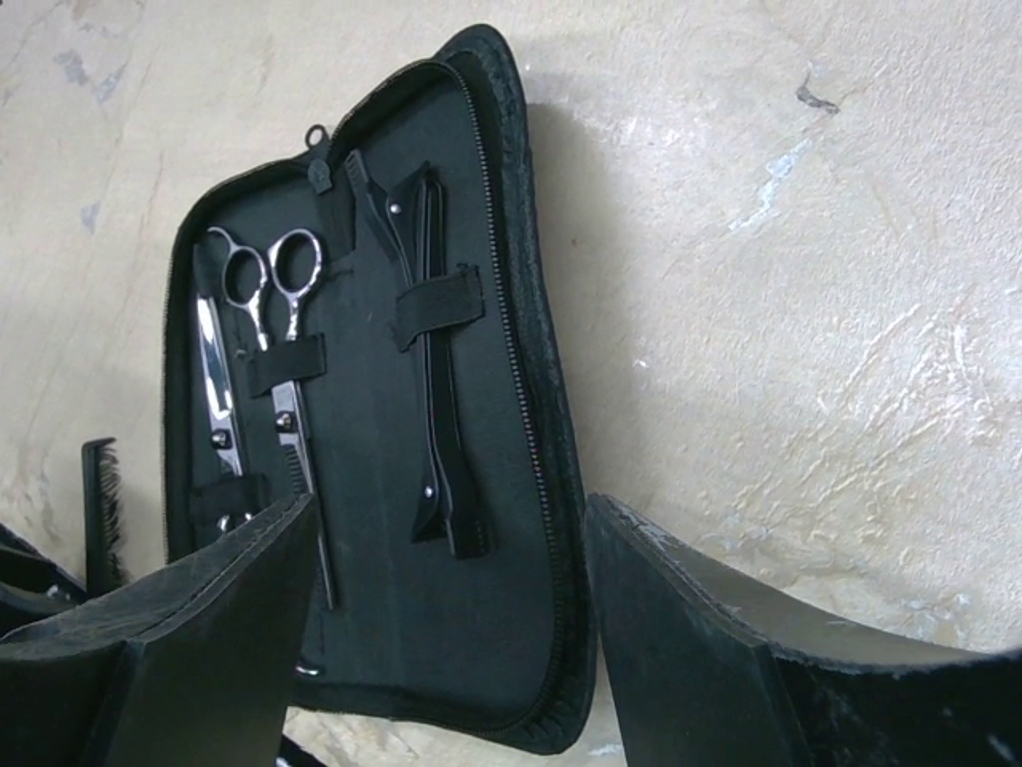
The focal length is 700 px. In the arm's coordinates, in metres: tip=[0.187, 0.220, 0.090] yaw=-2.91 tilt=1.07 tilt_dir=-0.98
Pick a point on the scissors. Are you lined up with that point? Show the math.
Scissors: pixel (286, 395)
Where the gripper would land, going straight down: (536, 512)
Error right in the picture ≈ -0.114 m
Error up in the picture ≈ 0.043 m
Picture right, in the arm's axes = (cos(yaw), sin(yaw)) = (cos(-2.91), sin(-2.91)) = (-0.973, -0.230)
Picture up, in the arm's axes = (-sin(yaw), cos(yaw)) = (0.230, -0.973)
Move = error right × picture right + error up × picture up = -0.114 × (-0.973, -0.230) + 0.043 × (0.230, -0.973) = (0.121, -0.016) m
New position = tip + move = (0.187, 0.220) + (0.121, -0.016) = (0.308, 0.204) m
Distance to move = √(0.121² + (-0.016)²) = 0.122 m
Lined up (within 0.02 m)? 0.122 ≥ 0.02, so no
